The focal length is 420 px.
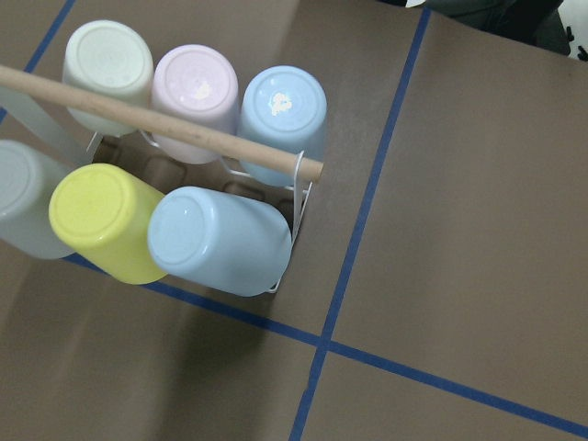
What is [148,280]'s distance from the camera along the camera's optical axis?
0.33 m

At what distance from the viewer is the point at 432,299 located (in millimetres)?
413

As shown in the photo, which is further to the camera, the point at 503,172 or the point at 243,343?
the point at 503,172

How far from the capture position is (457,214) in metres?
0.44

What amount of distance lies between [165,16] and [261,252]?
0.35m

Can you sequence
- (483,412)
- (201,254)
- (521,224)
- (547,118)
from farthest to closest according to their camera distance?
(547,118)
(521,224)
(483,412)
(201,254)

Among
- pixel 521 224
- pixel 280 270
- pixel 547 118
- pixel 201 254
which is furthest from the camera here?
pixel 547 118

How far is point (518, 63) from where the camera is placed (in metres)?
0.49

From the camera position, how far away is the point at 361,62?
48.4cm

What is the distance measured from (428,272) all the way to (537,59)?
0.29 metres

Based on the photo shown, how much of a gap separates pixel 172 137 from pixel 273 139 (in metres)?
0.07

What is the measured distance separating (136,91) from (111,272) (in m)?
0.13

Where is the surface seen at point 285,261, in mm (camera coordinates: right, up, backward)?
(-7, -31, -315)

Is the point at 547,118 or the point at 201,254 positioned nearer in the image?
the point at 201,254

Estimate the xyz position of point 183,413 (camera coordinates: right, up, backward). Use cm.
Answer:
(-10.0, -17.4, -37.9)

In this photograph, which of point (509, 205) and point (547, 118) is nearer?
point (509, 205)

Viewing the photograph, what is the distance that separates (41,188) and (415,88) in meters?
0.38

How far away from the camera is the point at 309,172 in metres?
0.26

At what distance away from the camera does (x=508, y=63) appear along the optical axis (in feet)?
1.60

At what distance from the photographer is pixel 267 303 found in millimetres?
407

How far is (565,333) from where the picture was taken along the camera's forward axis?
1.337 ft

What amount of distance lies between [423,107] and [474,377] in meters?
0.28

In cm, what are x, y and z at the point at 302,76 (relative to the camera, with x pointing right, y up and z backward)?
(0.5, 9.9, -29.5)
